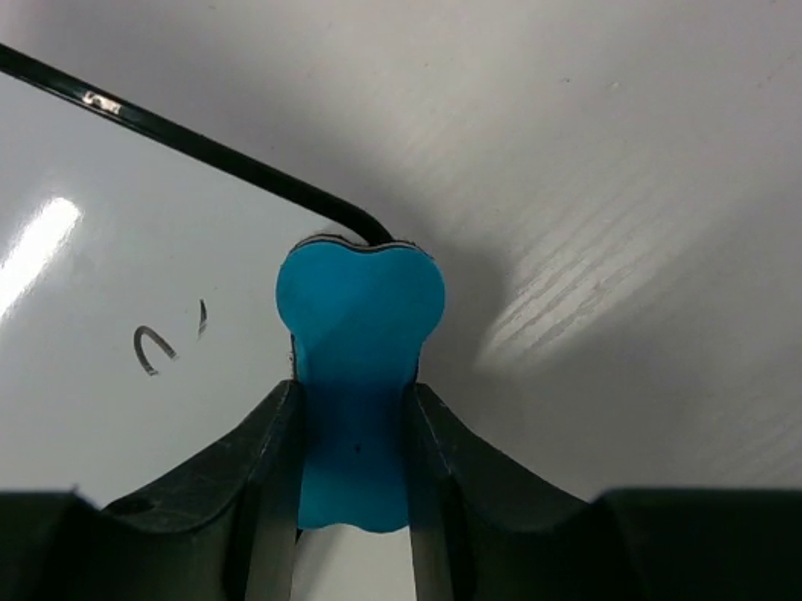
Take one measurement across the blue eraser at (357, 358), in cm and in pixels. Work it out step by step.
Actual span ≈ 6.9 cm
Edges: (350, 524), (362, 246)
Span in pixels = √((362 - 350)² + (524 - 246)²) = 278 px
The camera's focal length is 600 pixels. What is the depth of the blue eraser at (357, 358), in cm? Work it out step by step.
Depth = focal length × actual span / span in pixels = 600 × 6.9 / 278 = 14.9 cm
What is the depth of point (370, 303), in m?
0.135
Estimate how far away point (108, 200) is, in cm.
23.2
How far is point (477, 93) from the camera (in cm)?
15.6
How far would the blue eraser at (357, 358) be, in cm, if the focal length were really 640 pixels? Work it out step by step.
Depth = focal length × actual span / span in pixels = 640 × 6.9 / 278 = 15.9 cm
